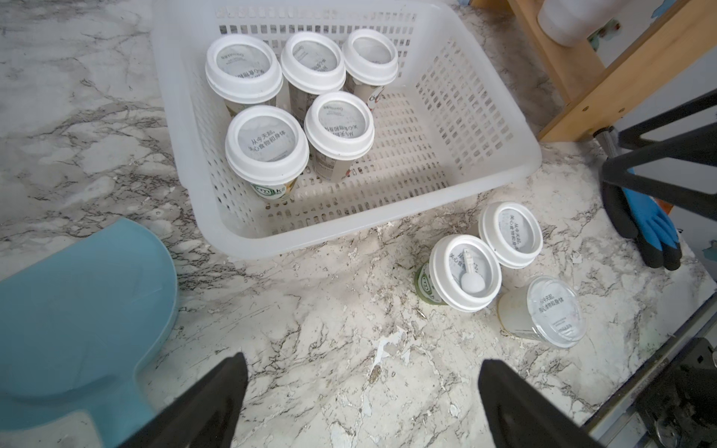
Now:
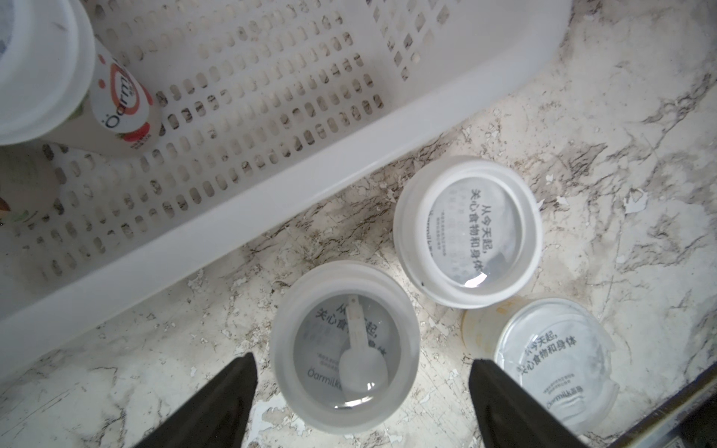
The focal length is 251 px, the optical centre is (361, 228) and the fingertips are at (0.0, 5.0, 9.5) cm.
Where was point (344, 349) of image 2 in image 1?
[462, 273]
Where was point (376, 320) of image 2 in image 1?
[477, 262]
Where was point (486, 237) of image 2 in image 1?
[517, 237]
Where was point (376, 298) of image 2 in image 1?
[478, 249]
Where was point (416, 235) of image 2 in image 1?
[492, 226]
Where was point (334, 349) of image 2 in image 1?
[459, 272]
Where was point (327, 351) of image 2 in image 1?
[455, 274]
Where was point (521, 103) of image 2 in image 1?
[513, 199]
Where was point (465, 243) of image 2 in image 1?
[509, 237]
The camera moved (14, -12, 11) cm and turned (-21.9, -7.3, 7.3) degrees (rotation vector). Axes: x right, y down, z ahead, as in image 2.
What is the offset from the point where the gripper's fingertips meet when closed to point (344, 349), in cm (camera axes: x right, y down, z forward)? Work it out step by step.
Match in image 1: (462, 273)
Lens distortion: small
With the camera's turn undone = (462, 273) rotated by (21.9, 7.3, -7.3) degrees = (503, 159)
Parallax in y = 159 - 349 = -190 px
Pixels from centre = 159 - 228 = -69 px
Depth = (focal length * move down - pixels from centre * move ahead) / parallax = (251 * (-12) - (-69) * 11) / (-190) = (-3012 - (-759)) / (-190) = -2253 / (-190) = 11.9 cm
Right of the camera: about -0.8 cm
Down from the camera: about 5.3 cm
From the fingertips = (right, down, depth) - fingertips = (-0.8, 5.3, 11.9) - (0.0, 5.0, 9.5) = (-0.8, 0.3, 2.4) cm
Between the fingers? no
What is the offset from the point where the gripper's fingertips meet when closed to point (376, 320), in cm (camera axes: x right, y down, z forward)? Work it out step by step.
Match in image 1: (477, 262)
Lens distortion: small
With the camera's turn undone = (477, 262) rotated by (21.9, 7.3, -7.3) degrees = (521, 144)
Parallax in y = 144 - 320 = -176 px
Pixels from centre = 144 - 228 = -84 px
Depth = (focal length * move down - pixels from centre * move ahead) / parallax = (251 * (-12) - (-84) * 11) / (-176) = (-3012 - (-924)) / (-176) = -2088 / (-176) = 11.9 cm
Right of the camera: about 0.7 cm
Down from the camera: about 4.1 cm
From the fingertips = (right, down, depth) - fingertips = (0.7, 4.1, 11.9) - (0.0, 5.0, 9.5) = (0.7, -0.9, 2.4) cm
Between the fingers? no
